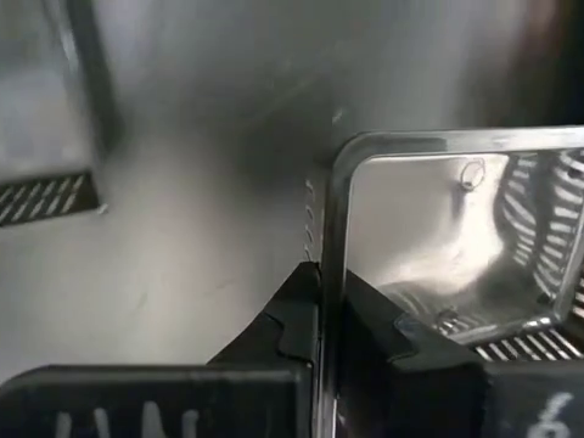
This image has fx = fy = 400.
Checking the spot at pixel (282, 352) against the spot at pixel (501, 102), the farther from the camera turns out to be the spot at pixel (501, 102).
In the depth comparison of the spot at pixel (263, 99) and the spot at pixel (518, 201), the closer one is the spot at pixel (518, 201).
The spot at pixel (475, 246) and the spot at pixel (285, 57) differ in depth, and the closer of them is the spot at pixel (475, 246).
